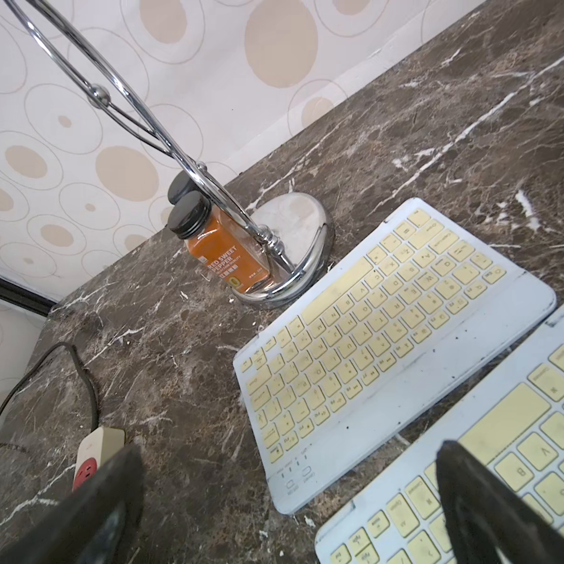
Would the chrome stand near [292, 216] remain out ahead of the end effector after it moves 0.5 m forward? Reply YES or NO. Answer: NO
